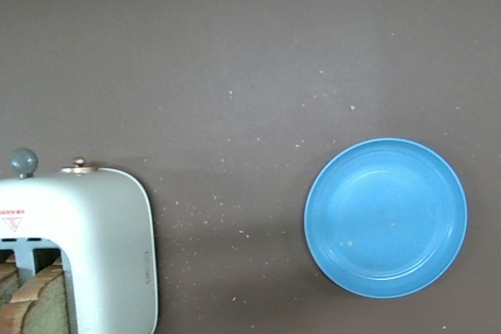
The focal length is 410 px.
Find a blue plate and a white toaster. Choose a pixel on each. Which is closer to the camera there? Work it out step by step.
Blue plate: at (386, 211), depth ~ 51.7 cm
White toaster: at (83, 216), depth ~ 36.4 cm
Depths: 36.4 < 51.7
Answer: white toaster
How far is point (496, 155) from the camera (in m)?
0.516
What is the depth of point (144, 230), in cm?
48.0
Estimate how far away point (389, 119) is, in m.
0.507
